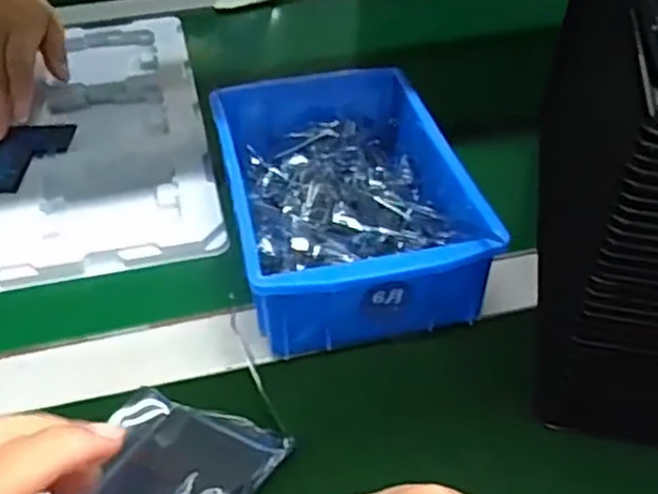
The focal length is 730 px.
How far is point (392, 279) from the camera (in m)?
0.41
